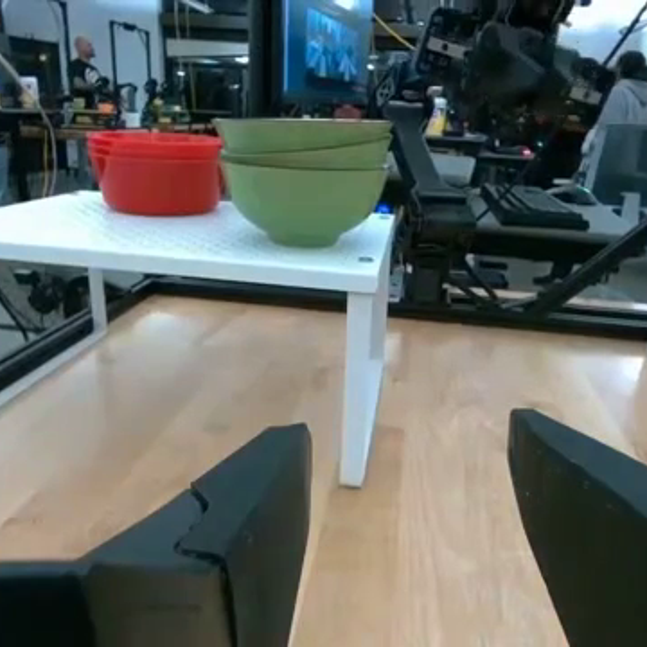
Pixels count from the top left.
Query: Determine the left-right offset of the red bowl at [153, 187] from the fingertips. (in cm) A rough figure will do. Answer in JSON. Count right as positive.
Result: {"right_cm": -17}
Query: If the hand keeps moving straight where it points, how far until the fingertips are level with the red bowl at [153, 187]? (in cm) A rough figure will do. Answer in JSON.
Result: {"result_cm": 38}
